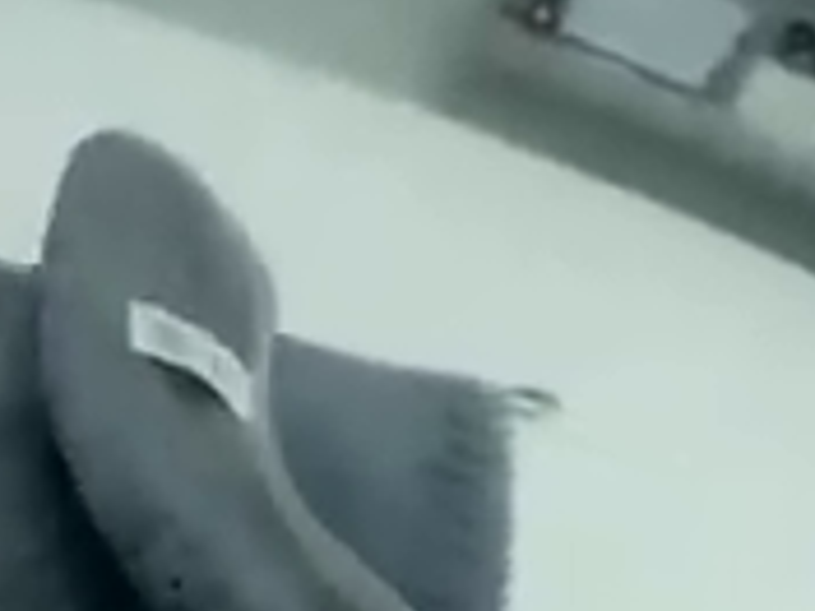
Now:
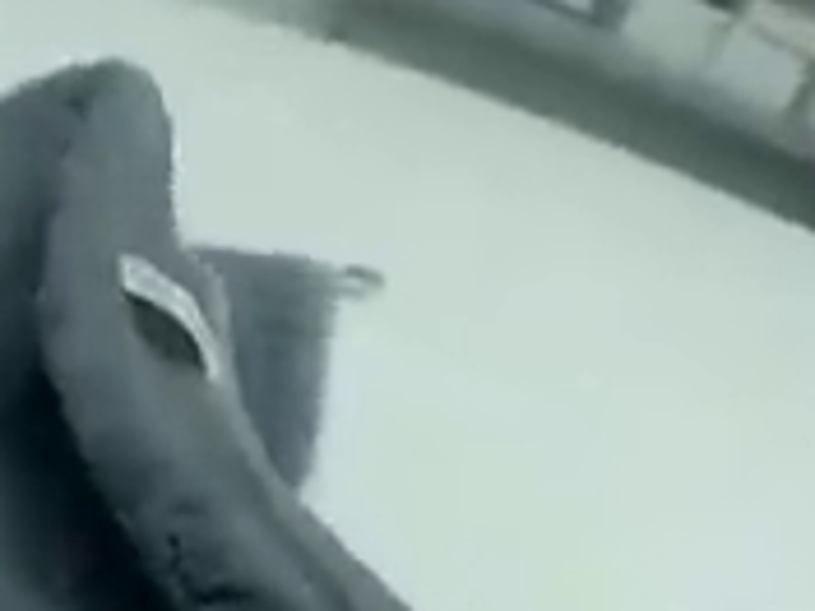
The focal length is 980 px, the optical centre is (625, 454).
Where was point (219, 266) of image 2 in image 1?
[391, 380]
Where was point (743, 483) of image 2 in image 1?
out of view
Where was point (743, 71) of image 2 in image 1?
out of view
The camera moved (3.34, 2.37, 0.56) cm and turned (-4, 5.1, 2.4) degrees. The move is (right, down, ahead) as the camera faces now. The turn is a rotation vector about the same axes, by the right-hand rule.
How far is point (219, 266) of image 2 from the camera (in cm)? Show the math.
In image 1: (391, 380)
Lens distortion: too large to triangulate
Estimated depth ≈ 35.7 cm
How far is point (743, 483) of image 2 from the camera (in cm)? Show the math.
In image 1: out of view, so can't triangulate
Estimated depth ≈ 43.8 cm
